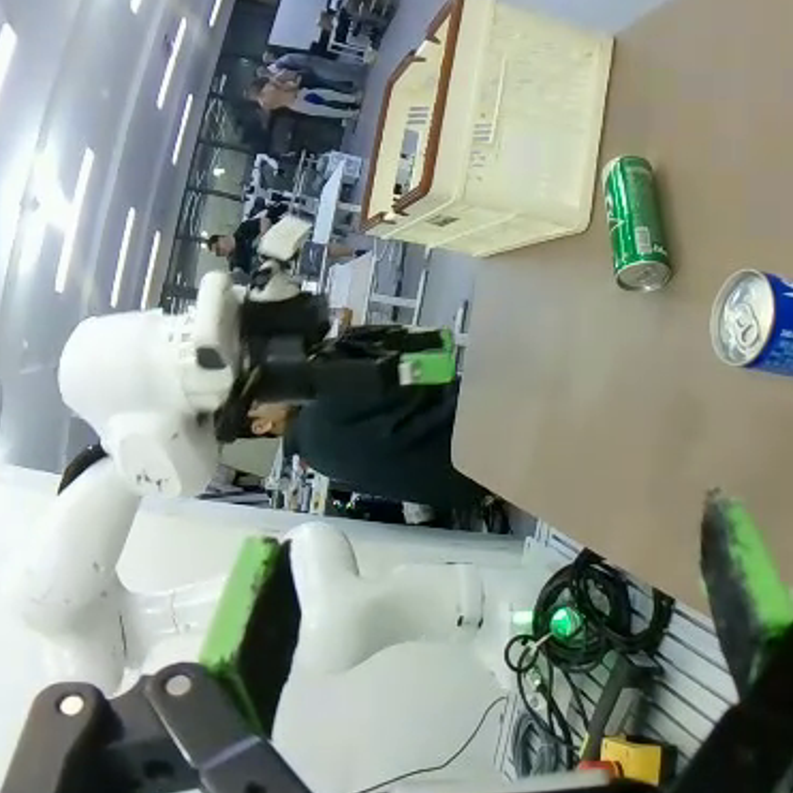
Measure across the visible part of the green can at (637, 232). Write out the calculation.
Physical span ~ 13.3 cm
Edge pixels: (628, 156), (644, 289)
Apparent span = sqrt((644 - 628)**2 + (289 - 156)**2) = 134 px
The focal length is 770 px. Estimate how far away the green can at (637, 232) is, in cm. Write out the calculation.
Depth = focal length * physical span / apparent span = 770 * 13.3 / 134 = 76.4 cm
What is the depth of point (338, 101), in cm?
506.5
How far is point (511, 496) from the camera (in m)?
0.965
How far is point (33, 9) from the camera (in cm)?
279.2
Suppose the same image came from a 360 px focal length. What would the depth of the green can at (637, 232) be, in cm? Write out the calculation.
Depth = focal length * physical span / apparent span = 360 * 13.3 / 134 = 35.7 cm
